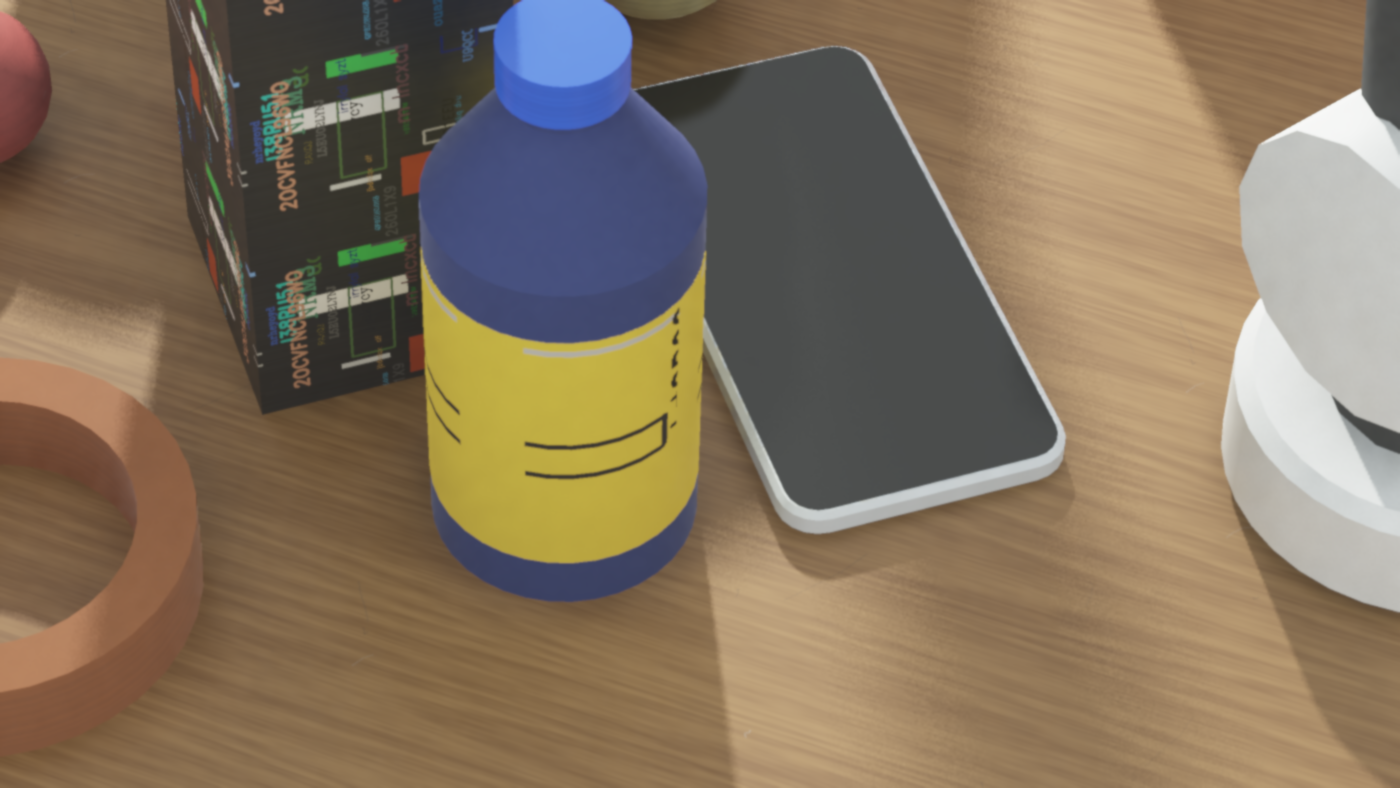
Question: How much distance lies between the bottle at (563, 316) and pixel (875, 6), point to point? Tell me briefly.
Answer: It comes to 9.8 inches.

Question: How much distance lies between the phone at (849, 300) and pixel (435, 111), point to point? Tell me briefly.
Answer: It comes to 5.3 inches.

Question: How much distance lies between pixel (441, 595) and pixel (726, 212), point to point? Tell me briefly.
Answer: It comes to 5.5 inches.

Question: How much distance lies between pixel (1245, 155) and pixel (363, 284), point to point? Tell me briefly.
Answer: It comes to 9.8 inches.

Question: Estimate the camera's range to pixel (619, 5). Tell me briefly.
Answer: It's about 43.6 inches away.

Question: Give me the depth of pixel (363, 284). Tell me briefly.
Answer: About 39.6 inches.

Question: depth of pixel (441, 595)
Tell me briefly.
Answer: Roughly 39.1 inches.

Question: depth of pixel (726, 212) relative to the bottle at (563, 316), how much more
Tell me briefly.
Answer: I'd say 6.0 inches.

